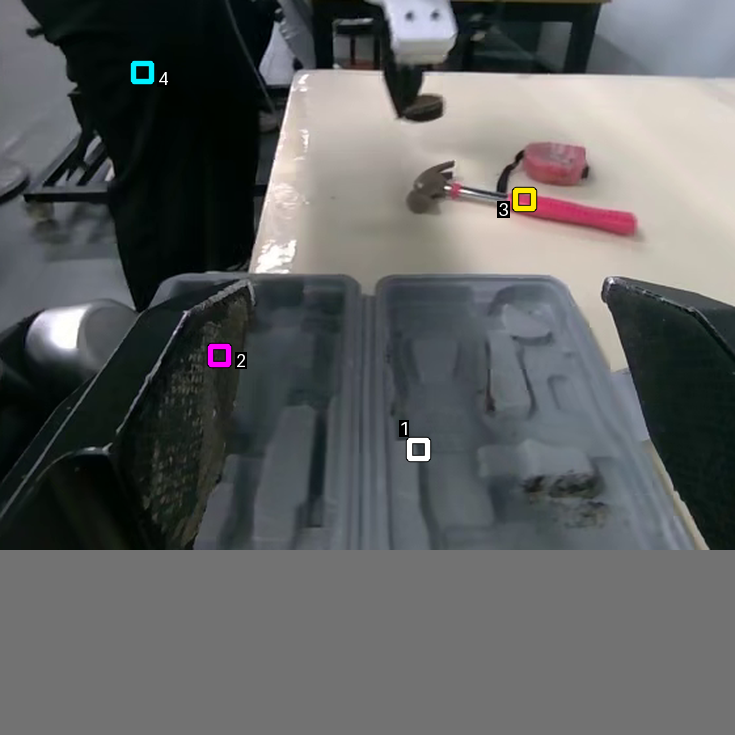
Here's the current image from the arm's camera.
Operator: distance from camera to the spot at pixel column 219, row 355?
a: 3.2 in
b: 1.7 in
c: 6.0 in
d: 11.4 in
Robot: a
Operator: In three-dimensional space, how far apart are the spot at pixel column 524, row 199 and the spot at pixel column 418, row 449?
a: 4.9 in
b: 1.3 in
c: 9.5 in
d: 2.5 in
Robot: c
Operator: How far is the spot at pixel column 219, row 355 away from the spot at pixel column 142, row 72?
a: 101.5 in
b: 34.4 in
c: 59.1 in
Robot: b
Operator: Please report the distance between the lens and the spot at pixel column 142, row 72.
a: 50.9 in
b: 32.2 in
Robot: b
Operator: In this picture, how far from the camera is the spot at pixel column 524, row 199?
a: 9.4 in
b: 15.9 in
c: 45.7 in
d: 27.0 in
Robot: b
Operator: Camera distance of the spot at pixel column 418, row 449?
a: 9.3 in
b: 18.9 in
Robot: a
